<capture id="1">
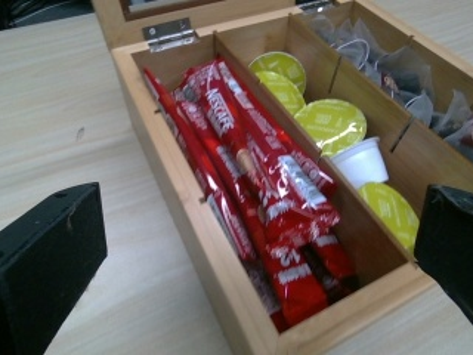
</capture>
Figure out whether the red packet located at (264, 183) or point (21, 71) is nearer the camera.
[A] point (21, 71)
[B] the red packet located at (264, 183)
B
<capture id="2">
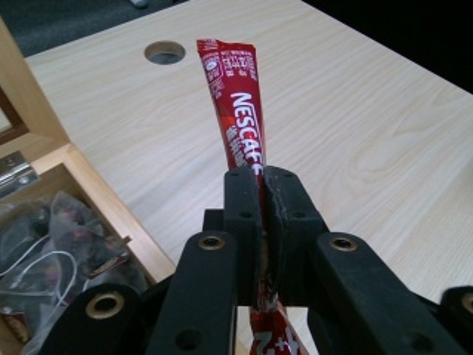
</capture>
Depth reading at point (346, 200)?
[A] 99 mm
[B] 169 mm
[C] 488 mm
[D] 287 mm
D
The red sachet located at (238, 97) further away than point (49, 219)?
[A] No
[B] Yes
A
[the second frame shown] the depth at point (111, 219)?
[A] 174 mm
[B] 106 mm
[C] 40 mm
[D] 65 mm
A
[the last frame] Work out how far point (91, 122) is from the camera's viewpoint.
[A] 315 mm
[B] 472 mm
A
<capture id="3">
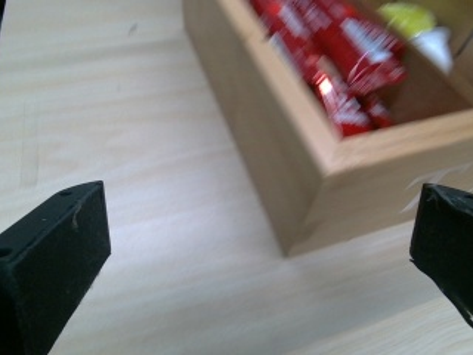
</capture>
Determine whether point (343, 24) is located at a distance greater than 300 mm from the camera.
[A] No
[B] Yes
A
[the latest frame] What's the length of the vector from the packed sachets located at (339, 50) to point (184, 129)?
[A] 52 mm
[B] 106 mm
B
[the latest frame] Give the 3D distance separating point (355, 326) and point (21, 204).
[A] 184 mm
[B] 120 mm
A
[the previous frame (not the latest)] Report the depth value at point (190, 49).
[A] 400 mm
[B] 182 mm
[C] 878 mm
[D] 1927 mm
A
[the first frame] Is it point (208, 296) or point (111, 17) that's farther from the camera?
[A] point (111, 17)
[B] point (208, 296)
A
